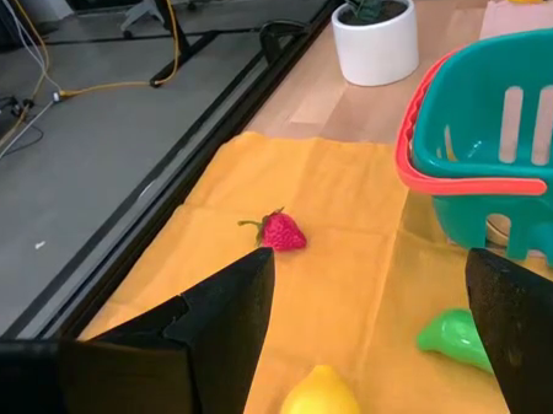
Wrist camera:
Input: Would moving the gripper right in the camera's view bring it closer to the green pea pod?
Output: yes
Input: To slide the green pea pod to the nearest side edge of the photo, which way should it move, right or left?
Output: right
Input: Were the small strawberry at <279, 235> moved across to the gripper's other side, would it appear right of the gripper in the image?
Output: yes
